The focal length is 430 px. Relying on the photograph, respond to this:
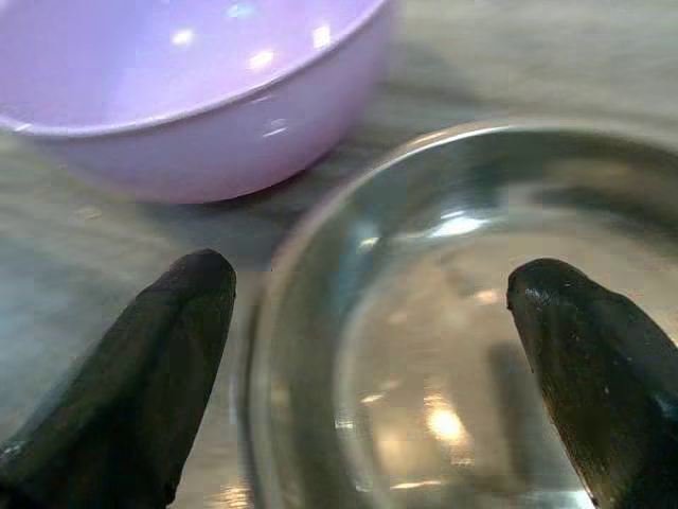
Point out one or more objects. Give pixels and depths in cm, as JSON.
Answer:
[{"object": "shiny metal bowl", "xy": [445, 349], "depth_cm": 11.5}]

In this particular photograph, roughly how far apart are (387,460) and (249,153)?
86 mm

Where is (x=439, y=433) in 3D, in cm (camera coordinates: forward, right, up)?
(10.5, 2.5, -4.6)

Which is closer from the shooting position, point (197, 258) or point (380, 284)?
point (197, 258)

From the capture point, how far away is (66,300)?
0.146 m

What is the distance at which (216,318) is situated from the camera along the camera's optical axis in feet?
0.282

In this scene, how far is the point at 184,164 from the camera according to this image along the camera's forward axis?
0.365 feet

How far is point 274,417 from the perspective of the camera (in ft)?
0.315

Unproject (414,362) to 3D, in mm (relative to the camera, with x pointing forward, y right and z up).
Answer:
(114, 21, -31)

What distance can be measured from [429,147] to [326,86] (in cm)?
3.3

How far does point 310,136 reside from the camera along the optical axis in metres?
0.125

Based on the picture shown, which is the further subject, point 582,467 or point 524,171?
point 524,171

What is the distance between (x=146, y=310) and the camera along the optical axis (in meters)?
0.068

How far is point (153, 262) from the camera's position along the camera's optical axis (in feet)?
0.485

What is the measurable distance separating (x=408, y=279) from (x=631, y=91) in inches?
4.43

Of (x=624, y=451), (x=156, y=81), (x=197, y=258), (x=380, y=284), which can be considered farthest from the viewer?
(x=156, y=81)

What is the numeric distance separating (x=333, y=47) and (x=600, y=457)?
10.3 cm

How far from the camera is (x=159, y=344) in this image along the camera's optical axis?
0.063 m
